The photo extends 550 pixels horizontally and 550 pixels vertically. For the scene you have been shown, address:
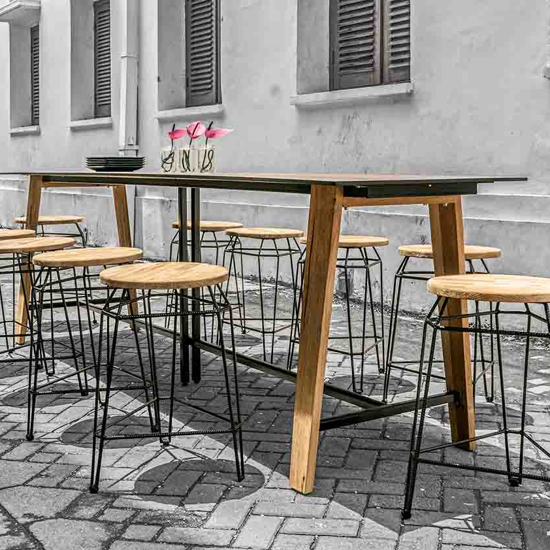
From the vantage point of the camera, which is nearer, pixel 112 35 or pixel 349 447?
pixel 349 447

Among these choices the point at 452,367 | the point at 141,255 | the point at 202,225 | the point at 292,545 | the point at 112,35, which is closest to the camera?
the point at 292,545

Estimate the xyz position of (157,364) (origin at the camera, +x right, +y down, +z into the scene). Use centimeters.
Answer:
(-72, 55, 532)

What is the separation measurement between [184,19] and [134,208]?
7.99ft

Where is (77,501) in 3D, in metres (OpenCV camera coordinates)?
(-0.71, 0.82, 3.17)

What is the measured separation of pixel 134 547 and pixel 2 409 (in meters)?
1.83

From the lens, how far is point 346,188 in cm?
308

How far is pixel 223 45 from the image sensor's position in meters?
9.35

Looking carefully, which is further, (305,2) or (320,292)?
(305,2)

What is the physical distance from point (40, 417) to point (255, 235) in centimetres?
182

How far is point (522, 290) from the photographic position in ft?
9.16

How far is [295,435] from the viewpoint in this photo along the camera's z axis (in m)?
3.31

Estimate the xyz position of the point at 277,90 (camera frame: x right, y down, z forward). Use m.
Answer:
(0.03, -1.83, 8.50)

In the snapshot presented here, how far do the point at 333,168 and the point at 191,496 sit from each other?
500 cm

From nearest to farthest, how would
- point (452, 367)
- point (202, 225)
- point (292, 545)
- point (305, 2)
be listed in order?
point (292, 545) < point (452, 367) < point (202, 225) < point (305, 2)

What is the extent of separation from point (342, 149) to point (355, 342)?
2337 mm

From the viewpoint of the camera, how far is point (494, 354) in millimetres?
5650

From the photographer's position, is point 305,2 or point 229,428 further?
point 305,2

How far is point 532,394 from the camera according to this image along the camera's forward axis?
459 cm

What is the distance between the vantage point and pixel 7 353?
5.65 m

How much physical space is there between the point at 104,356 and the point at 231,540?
8.83 feet

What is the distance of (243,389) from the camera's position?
4729mm

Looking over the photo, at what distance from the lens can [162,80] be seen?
34.5 ft
